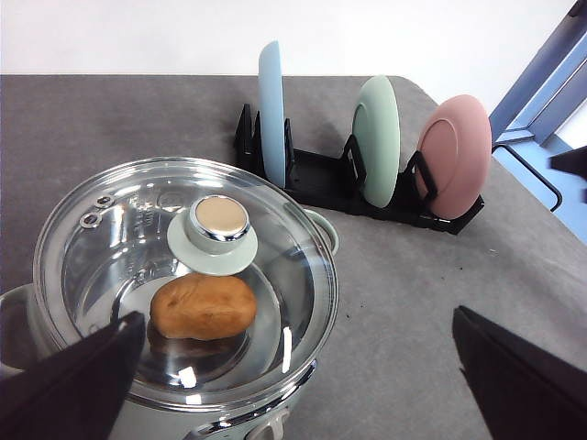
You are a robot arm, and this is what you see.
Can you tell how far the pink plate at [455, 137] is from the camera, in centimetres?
62.5 cm
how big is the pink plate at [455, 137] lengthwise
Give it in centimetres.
17.8 cm
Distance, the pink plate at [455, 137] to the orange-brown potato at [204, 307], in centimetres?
45.1 cm
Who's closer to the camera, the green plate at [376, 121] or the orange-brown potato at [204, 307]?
the orange-brown potato
